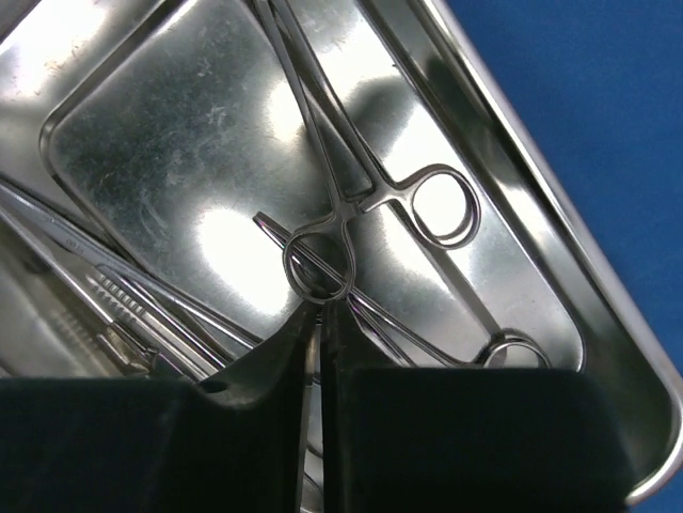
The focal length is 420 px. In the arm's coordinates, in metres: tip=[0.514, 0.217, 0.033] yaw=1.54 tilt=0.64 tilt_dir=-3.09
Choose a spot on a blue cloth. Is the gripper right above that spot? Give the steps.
Blue cloth: at (589, 70)
Spot straight below the gripper: (321, 301)
Offset right in the image ≈ 0.086 m
Offset up in the image ≈ 0.080 m
Image right, in the arm's axes = (cos(yaw), sin(yaw)) = (cos(1.54), sin(1.54)) = (0.031, 1.000)
Image up, in the arm's axes = (-sin(yaw), cos(yaw)) = (-1.000, 0.031)
Move = offset right × image right + offset up × image up = 0.086 × (0.031, 1.000) + 0.080 × (-1.000, 0.031) = (-0.077, 0.088) m
Target = tip + move = (0.514, 0.217) + (-0.077, 0.088) = (0.437, 0.305) m
Distance to move = √((-0.077)² + 0.088²) = 0.117 m
Lined up (within 0.02 m)? 0.117 ≥ 0.02, so no
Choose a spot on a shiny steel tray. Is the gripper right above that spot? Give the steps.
Shiny steel tray: at (151, 117)
Spot straight below the gripper: (321, 301)
Offset right in the image ≈ -0.057 m
Offset up in the image ≈ 0.065 m
Image right, in the arm's axes = (cos(yaw), sin(yaw)) = (cos(1.54), sin(1.54)) = (0.031, 1.000)
Image up, in the arm's axes = (-sin(yaw), cos(yaw)) = (-1.000, 0.031)
Move = offset right × image right + offset up × image up = -0.057 × (0.031, 1.000) + 0.065 × (-1.000, 0.031) = (-0.067, -0.055) m
Target = tip + move = (0.514, 0.217) + (-0.067, -0.055) = (0.447, 0.162) m
Distance to move = √((-0.067)² + (-0.055)²) = 0.087 m
Lined up (within 0.02 m)? 0.087 ≥ 0.02, so no
